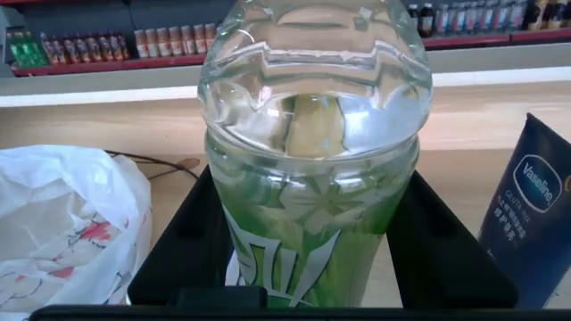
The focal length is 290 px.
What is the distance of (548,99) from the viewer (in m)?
0.47

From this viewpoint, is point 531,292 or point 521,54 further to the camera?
point 521,54

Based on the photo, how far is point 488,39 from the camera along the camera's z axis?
1.58 meters

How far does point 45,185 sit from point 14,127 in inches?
12.77

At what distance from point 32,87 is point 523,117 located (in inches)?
33.06

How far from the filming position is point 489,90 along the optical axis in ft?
1.58

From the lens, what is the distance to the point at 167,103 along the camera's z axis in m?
0.56

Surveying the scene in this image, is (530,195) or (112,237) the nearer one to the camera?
(530,195)

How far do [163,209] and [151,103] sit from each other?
22.5 cm

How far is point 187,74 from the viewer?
1.575 ft

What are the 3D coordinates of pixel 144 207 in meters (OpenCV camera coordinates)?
(-0.190, 0.063, 0.392)

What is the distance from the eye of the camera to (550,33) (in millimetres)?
1526

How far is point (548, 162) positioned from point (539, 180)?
0.01 metres

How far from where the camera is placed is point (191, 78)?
459mm

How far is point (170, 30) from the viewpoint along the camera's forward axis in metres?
1.78

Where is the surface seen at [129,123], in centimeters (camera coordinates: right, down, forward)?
(-31.9, -7.6, 59.9)

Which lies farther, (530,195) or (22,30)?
(22,30)

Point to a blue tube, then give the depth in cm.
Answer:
(535,218), 20.2 cm
